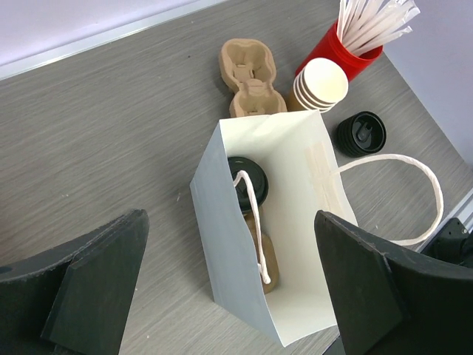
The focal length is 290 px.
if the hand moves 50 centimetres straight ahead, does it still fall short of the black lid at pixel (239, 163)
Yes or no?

no

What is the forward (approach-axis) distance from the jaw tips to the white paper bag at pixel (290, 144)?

about 7.4 inches

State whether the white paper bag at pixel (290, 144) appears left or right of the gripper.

right

